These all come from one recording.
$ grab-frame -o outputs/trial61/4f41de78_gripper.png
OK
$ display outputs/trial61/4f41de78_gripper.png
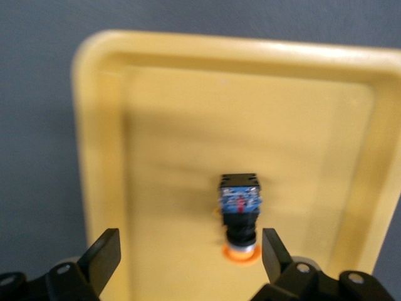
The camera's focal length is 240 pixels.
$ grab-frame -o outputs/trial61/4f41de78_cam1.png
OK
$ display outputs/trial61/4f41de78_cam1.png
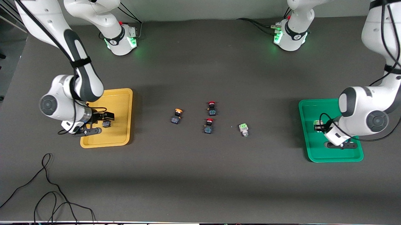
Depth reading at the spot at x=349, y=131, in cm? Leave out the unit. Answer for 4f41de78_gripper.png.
20.6

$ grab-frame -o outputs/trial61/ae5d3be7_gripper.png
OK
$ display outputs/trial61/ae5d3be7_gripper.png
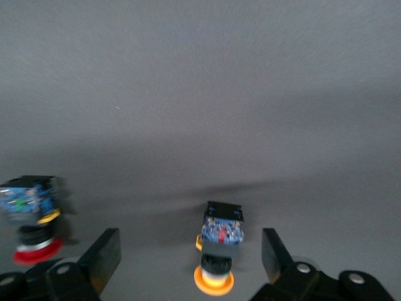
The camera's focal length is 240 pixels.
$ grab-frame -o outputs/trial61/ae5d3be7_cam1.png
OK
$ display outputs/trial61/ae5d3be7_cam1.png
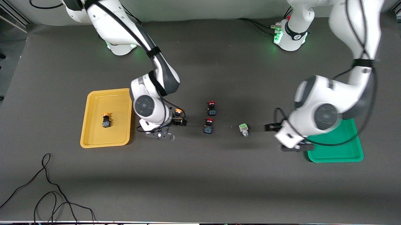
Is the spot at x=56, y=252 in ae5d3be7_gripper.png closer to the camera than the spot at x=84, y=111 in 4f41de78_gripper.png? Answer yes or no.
no

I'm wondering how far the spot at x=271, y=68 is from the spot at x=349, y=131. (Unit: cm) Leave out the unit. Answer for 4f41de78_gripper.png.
8.9

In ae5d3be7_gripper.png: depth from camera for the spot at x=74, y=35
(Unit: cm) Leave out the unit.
19.5

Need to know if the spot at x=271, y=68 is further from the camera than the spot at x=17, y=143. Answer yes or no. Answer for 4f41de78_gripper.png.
no

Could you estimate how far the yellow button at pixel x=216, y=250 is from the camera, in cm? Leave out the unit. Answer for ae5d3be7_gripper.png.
21.4

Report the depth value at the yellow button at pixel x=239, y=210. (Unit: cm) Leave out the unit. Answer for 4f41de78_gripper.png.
20.7

